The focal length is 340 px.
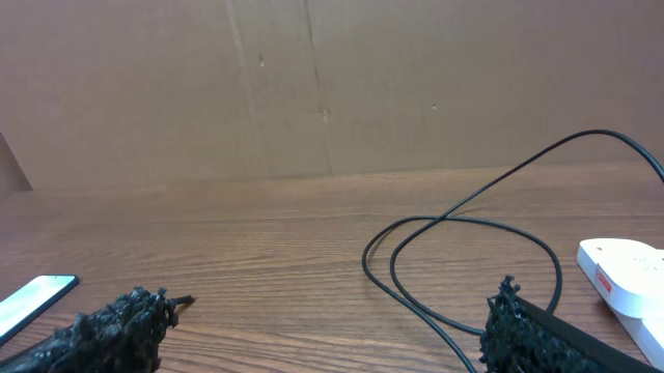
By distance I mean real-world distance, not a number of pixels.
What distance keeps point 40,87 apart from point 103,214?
13.29 inches

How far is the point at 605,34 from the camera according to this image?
46.5 cm

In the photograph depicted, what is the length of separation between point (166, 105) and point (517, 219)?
656 mm

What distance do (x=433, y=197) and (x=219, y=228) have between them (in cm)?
33.6

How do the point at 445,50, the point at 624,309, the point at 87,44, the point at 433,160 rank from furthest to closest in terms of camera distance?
the point at 87,44
the point at 433,160
the point at 445,50
the point at 624,309

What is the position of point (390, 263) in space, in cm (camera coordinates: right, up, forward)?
(7.1, -9.1, 38.8)

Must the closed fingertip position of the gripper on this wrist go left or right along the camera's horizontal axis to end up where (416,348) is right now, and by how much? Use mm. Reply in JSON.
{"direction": "right", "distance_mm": 75}

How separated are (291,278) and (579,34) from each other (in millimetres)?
519

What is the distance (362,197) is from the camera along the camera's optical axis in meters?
0.549

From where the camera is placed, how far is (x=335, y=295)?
1.175 feet

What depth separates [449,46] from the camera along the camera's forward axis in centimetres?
51.8

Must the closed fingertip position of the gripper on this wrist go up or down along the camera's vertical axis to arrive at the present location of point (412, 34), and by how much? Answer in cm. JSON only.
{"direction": "up", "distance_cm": 27.0}

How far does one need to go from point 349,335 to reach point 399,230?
0.578 feet

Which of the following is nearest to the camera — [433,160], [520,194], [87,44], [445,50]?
[520,194]

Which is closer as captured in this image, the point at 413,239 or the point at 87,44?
the point at 413,239

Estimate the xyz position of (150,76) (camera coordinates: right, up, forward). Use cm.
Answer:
(-35.1, 21.5, 66.0)

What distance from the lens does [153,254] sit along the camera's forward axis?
19.54 inches

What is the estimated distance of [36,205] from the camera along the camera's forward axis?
773 mm

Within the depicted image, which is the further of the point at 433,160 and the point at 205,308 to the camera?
the point at 433,160

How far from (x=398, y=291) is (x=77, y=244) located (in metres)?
0.544

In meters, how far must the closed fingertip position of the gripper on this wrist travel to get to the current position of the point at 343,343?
0.235

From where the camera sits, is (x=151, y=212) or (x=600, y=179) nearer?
(x=600, y=179)

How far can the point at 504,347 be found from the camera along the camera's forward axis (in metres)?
0.087

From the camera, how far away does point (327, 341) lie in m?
0.308

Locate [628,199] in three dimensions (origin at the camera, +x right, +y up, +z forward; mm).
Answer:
(383, -18, 427)

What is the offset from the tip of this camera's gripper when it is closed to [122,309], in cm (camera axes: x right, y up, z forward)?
(-4.7, 0.6, -1.8)

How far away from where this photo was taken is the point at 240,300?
375 millimetres
